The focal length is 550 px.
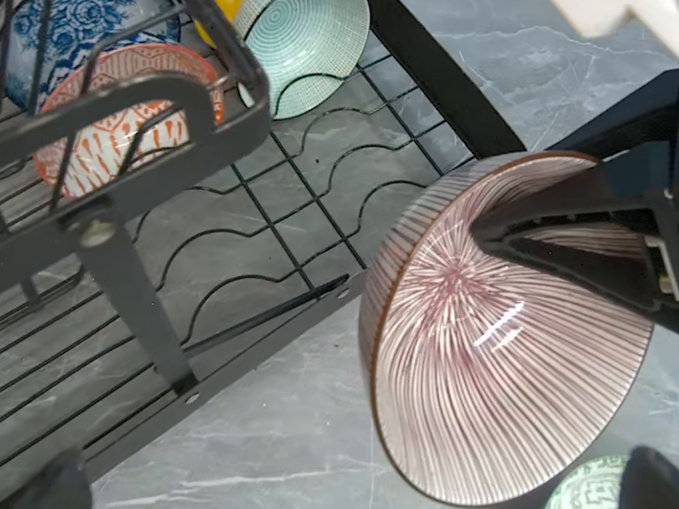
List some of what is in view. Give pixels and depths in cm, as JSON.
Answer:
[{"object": "basket strut", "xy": [140, 303], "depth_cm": 17.9}]

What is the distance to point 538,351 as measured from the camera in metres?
0.23

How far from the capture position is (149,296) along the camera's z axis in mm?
179

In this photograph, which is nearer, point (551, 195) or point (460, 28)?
point (551, 195)

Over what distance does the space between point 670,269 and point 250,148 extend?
12.7 centimetres

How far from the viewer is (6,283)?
0.13 meters

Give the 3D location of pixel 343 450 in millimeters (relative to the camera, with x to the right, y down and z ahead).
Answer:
(3, 110, 358)

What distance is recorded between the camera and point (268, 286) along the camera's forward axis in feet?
1.26

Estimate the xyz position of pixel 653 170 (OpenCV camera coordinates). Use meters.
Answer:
(0.089, -0.023, 0.149)

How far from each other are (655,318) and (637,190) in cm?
5.4

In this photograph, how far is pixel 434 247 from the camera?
211mm

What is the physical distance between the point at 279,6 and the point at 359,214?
15.6 centimetres

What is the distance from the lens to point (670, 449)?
38.0cm

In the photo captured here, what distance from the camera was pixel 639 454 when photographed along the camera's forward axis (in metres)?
0.10

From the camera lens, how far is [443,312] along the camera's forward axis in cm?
22.3

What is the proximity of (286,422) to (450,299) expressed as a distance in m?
0.17

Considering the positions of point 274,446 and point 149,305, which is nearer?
point 149,305

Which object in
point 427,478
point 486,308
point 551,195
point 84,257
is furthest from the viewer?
point 486,308
